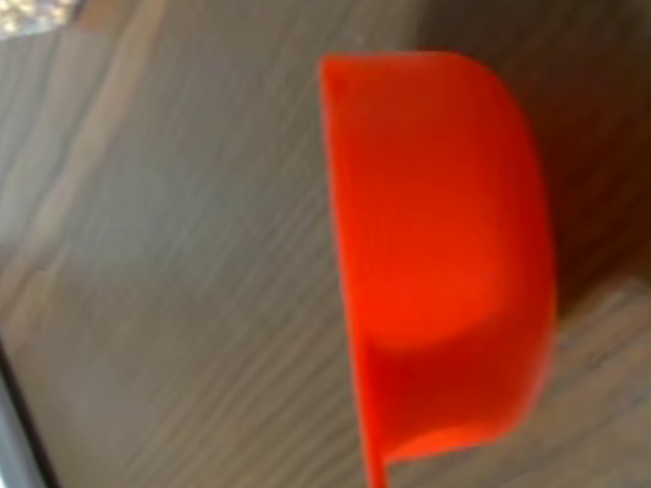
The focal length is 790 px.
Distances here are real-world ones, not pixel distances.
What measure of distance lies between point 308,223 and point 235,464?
3.30 inches

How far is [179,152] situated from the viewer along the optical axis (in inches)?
9.25

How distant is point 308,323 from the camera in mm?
199

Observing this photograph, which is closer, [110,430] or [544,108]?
[544,108]

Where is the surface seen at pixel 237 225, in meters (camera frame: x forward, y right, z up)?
(0.217, -0.023, 0.004)

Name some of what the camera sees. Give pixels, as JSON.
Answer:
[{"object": "red scoop", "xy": [442, 247]}]

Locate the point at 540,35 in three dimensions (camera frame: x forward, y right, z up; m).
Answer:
(0.140, 0.038, 0.037)

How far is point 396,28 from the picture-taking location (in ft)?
0.544

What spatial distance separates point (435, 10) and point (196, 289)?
116 millimetres

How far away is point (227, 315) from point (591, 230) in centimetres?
12.0

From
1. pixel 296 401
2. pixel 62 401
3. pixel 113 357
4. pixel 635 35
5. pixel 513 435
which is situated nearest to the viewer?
pixel 635 35

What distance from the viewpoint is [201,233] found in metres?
0.231

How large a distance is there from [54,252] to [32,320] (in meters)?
0.043

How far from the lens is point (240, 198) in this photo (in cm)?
21.5

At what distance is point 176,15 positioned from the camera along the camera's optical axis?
0.227 meters

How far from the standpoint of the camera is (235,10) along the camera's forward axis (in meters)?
0.206

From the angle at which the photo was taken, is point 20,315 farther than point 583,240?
Yes

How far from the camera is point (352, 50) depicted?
0.176 metres
